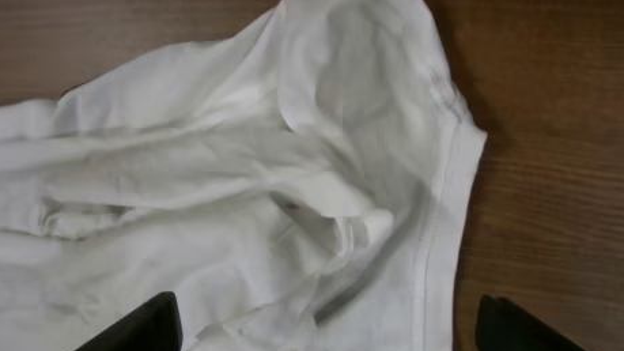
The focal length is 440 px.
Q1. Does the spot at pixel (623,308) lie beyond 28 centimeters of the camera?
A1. no

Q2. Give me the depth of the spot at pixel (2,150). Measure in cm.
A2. around 28.4 centimeters

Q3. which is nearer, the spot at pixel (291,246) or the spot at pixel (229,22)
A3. the spot at pixel (291,246)

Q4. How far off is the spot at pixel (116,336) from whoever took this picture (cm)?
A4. around 7.4 centimeters

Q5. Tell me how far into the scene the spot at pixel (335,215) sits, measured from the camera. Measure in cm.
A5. around 19.1 centimeters

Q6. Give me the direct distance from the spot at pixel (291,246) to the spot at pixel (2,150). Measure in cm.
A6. around 21.2 centimeters

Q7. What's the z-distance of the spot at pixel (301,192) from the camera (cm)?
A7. around 19.8 centimeters

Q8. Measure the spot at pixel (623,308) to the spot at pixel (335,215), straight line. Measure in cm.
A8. around 13.8 centimeters

